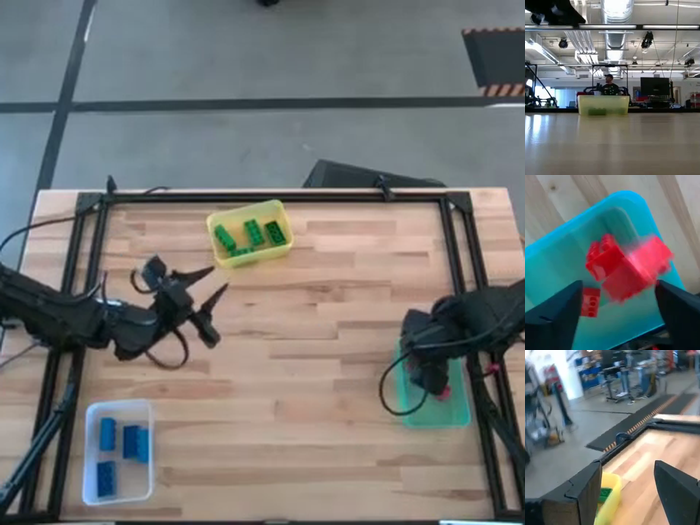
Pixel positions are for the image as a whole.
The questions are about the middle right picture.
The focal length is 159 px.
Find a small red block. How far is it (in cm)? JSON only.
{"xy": [590, 302], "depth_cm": 19.9}
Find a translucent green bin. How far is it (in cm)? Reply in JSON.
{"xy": [545, 284], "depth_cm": 21.0}
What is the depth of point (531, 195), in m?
0.18
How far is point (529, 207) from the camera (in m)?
0.18
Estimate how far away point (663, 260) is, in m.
0.10
